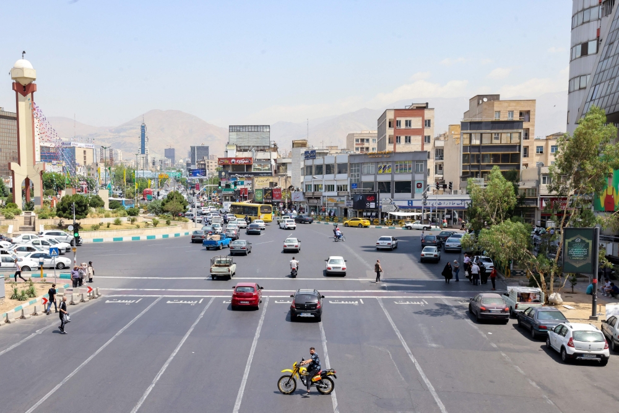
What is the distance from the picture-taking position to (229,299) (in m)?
27.2

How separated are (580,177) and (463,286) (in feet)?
31.6

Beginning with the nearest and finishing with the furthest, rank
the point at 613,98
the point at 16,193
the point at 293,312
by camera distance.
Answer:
the point at 293,312 < the point at 613,98 < the point at 16,193

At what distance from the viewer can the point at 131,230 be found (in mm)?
57750

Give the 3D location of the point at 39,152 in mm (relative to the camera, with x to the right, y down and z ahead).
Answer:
(-37116, -7440, 68250)

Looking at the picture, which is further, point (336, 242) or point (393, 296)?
point (336, 242)

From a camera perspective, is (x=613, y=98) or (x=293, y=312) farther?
(x=613, y=98)

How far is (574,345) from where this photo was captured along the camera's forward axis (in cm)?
1741

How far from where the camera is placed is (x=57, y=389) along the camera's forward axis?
48.2 feet

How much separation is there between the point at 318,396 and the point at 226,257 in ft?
68.2

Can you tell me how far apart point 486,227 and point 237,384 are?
24.8m

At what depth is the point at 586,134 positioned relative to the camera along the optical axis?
25.7m

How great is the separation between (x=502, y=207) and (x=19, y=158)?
6053cm

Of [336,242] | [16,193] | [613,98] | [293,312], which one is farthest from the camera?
[16,193]

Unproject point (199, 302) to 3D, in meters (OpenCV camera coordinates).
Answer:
(-5.87, 5.11, 26.38)

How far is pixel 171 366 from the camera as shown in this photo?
16.6 m

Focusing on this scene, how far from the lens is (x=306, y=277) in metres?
33.9

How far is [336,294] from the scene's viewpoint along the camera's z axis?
1128 inches

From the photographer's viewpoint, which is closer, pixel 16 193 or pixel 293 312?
pixel 293 312

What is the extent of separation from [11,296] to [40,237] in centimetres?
2062

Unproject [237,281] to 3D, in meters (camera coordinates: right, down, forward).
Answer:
(-4.68, 4.88, 32.25)

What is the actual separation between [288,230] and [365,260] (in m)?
28.5

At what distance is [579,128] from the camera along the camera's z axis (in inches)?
1021
